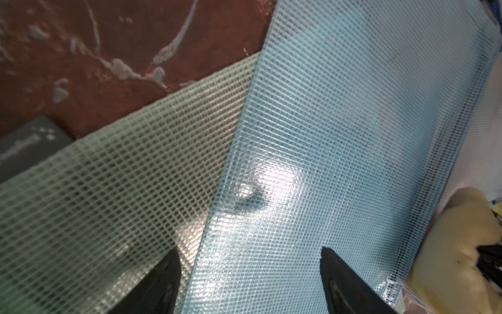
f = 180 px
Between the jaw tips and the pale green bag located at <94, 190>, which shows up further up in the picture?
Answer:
the pale green bag located at <94, 190>
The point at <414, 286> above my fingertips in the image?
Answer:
no
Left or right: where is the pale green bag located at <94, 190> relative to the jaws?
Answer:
left
